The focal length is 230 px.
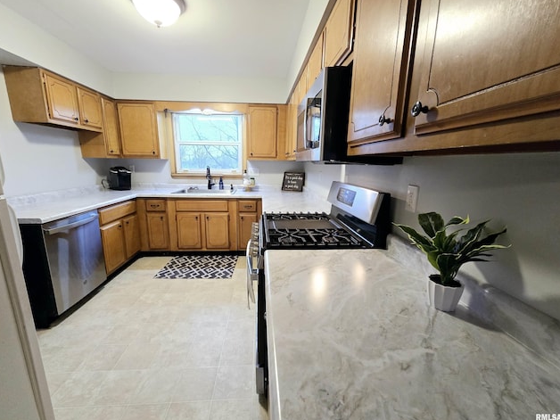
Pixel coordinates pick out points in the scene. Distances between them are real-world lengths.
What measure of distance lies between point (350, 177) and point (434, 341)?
4.17 ft

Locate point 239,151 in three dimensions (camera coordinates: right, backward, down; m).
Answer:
(-0.64, -3.61, -0.93)

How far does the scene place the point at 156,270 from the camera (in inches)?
109

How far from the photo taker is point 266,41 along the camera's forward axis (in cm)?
229

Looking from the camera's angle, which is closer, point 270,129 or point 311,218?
point 311,218

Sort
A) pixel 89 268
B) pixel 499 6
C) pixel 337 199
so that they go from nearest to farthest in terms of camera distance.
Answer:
pixel 499 6, pixel 337 199, pixel 89 268

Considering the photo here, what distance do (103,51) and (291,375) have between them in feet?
11.6

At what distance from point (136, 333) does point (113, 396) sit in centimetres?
51

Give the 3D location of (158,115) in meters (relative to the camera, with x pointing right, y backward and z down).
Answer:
(-1.75, -3.26, -1.35)

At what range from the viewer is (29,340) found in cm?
76

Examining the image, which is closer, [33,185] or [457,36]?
[457,36]

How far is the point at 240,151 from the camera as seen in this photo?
360 cm

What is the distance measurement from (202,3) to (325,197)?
188 cm

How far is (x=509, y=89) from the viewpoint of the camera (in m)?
0.36

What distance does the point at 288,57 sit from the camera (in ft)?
8.62

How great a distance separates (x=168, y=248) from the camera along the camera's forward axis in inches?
126

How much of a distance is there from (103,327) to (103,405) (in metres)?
0.73

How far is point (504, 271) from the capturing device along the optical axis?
632 millimetres

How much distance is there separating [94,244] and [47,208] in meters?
0.49

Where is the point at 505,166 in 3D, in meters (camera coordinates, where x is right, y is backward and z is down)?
(0.62, -0.63, -0.12)

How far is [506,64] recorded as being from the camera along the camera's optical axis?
37 cm

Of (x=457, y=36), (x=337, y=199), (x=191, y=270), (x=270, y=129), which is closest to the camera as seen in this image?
(x=457, y=36)

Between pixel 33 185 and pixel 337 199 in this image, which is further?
pixel 33 185
